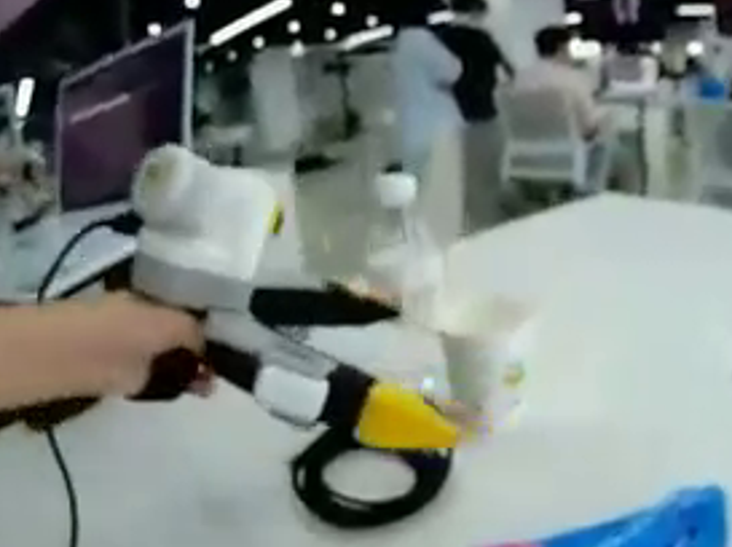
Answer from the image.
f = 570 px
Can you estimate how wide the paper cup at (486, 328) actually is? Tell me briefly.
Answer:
My estimate is 5.9 centimeters.
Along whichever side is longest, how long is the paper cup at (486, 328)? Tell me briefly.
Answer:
I make the paper cup at (486, 328) about 10.0 centimeters.
